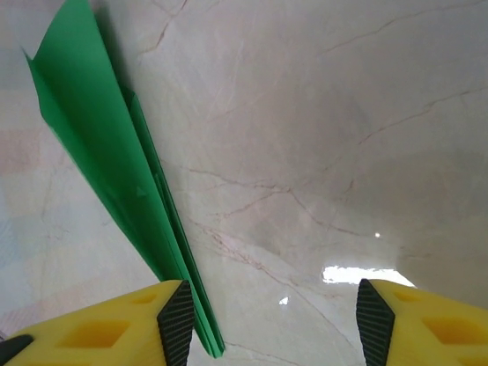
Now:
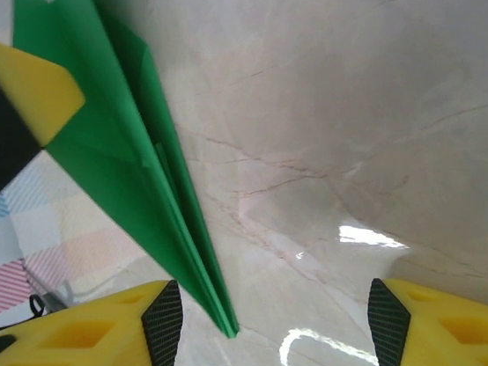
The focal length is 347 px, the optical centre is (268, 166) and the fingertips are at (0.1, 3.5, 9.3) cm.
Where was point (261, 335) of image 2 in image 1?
[245, 349]
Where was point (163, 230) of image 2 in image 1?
[151, 257]
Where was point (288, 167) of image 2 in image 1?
[260, 186]
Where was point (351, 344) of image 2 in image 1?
[327, 343]
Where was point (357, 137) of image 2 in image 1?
[312, 155]
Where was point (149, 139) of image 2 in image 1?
[149, 169]
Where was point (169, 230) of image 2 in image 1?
[157, 256]
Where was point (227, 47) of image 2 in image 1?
[205, 91]
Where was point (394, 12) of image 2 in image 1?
[329, 60]
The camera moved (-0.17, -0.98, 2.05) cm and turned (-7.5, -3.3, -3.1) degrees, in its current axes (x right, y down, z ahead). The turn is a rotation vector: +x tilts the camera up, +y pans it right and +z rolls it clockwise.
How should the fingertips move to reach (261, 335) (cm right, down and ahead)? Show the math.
Same point in image 1: (245, 349)
Lens distortion: small
With the camera's turn undone = (245, 349) rotated by (7.5, 3.3, 3.1) degrees = (258, 293)
Disparity in y = 293 - 335 = -42 px
Pixels from centre = 293 - 166 = 127 px
Depth = (focal length × move down - pixels from centre × move ahead) / disparity = (347 × (-0.98) - 127 × 2.05) / (-42) = (-340.06 - 260.35) / (-42) = -600.41 / (-42) = 14.3 cm
Right of the camera = (x - centre x) × depth / focal length = (261 - 268) × 14.3 / 347 = -0.3 cm
Down from the camera = (y - centre y) × depth / focal length = (335 - 166) × 14.3 / 347 = 7.0 cm
Offset = (right, down, depth) - fingertips = (-0.3, 7.0, 14.3) - (0.1, 3.5, 9.3) = (-0.4, 3.5, 5.0) cm
Between the fingers? no
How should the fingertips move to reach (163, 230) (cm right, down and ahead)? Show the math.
Same point in image 1: (151, 257)
Lens distortion: small
With the camera's turn undone = (151, 257) rotated by (7.5, 3.3, 3.1) degrees = (172, 203)
Disparity in y = 203 - 230 = -27 px
Pixels from centre = 203 - 166 = 37 px
Depth = (focal length × move down - pixels from centre × move ahead) / disparity = (347 × (-0.98) - 37 × 2.05) / (-27) = (-340.06 - 75.85) / (-27) = -415.91 / (-27) = 15.4 cm
Right of the camera = (x - centre x) × depth / focal length = (163 - 268) × 15.4 / 347 = -4.7 cm
Down from the camera = (y - centre y) × depth / focal length = (230 - 166) × 15.4 / 347 = 2.8 cm
Offset = (right, down, depth) - fingertips = (-4.7, 2.8, 15.4) - (0.1, 3.5, 9.3) = (-4.8, -0.7, 6.1) cm
Between the fingers? no
